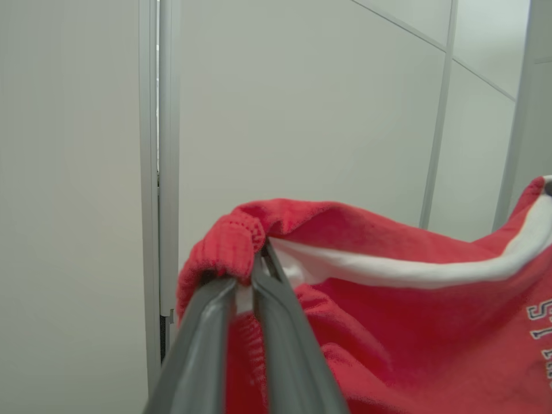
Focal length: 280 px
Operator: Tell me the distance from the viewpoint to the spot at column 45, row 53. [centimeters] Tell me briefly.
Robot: The spot at column 45, row 53 appears at a camera distance of 37.4cm.
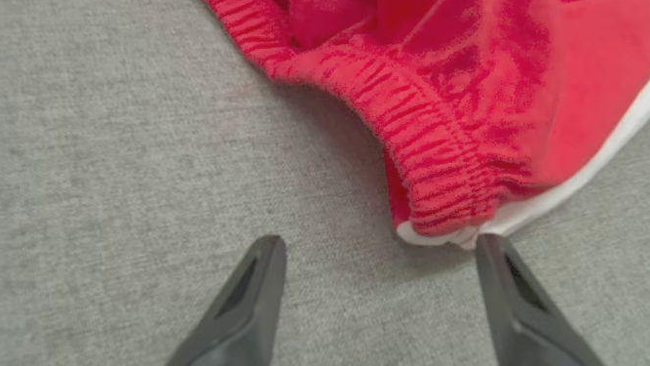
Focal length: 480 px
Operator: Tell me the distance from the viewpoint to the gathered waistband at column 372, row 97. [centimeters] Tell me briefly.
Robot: The gathered waistband at column 372, row 97 appears at a camera distance of 11.4cm.
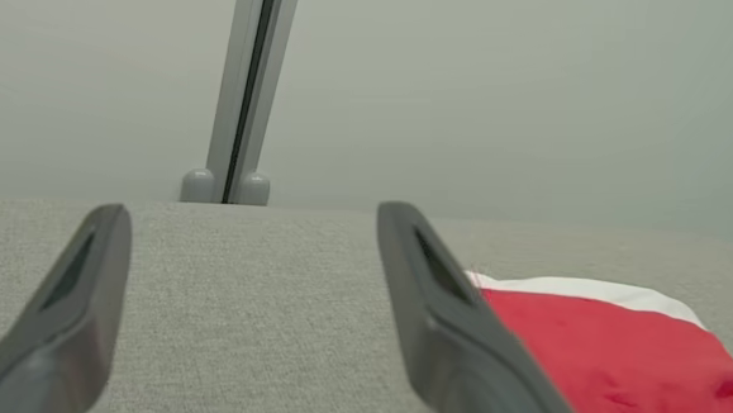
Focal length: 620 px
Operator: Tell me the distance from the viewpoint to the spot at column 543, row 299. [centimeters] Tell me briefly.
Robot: The spot at column 543, row 299 appears at a camera distance of 32.9cm.
